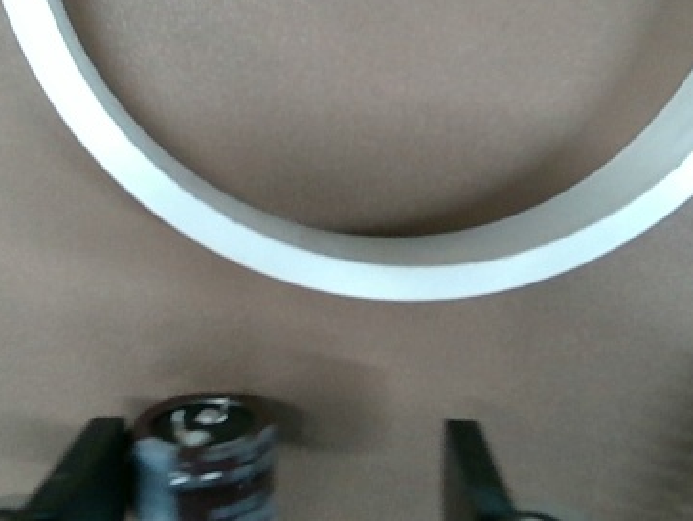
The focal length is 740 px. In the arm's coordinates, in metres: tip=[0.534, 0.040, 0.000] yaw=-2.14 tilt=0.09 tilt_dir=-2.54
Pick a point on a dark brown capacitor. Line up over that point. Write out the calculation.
Dark brown capacitor: at (205, 514)
Spot straight below the gripper: (283, 476)
Gap right in the picture ≈ -0.015 m
Gap up in the picture ≈ 0.006 m (measured parallel to the ground, though from here the point appears below the landing spot)
Picture right, in the arm's axes = (cos(yaw), sin(yaw)) = (cos(-2.14), sin(-2.14)) = (-0.539, -0.842)
Picture up, in the arm's axes = (-sin(yaw), cos(yaw)) = (0.842, -0.539)
Move = gap right × picture right + gap up × picture up = -0.015 × (-0.539, -0.842) + 0.006 × (0.842, -0.539) = (0.013, 0.009) m
Goal = tip + move = (0.534, 0.040) + (0.013, 0.009) = (0.547, 0.049) m
Distance to move = √(0.013² + 0.009²) = 0.016 m
Lined up before moving (within 0.02 m)? 0.016 < 0.02, so yes
